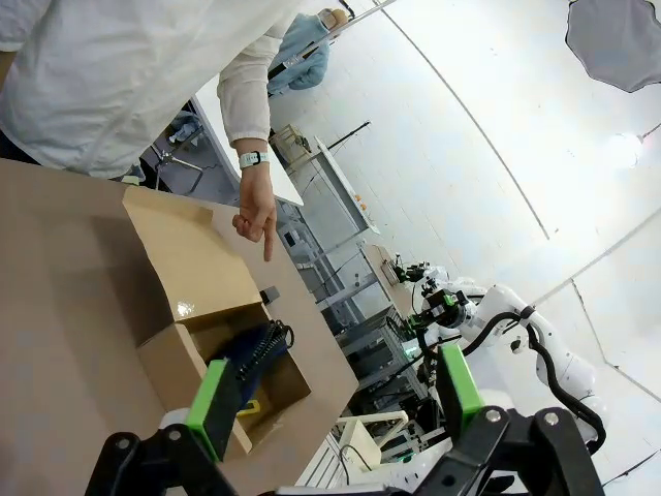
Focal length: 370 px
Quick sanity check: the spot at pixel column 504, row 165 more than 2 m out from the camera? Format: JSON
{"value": true}
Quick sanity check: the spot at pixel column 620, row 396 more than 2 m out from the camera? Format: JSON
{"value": true}
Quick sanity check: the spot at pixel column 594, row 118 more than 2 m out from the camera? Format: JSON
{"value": true}
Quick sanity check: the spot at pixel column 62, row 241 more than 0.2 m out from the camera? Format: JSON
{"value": true}
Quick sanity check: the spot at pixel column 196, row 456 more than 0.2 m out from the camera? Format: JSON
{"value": false}
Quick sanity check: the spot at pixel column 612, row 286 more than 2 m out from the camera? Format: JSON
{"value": true}
